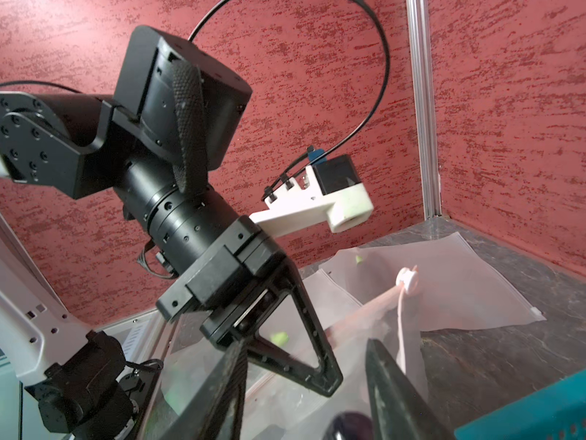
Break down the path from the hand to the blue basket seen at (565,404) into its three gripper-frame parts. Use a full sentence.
You'd move 0.193 m to the right, 0.112 m down and 0.045 m forward.
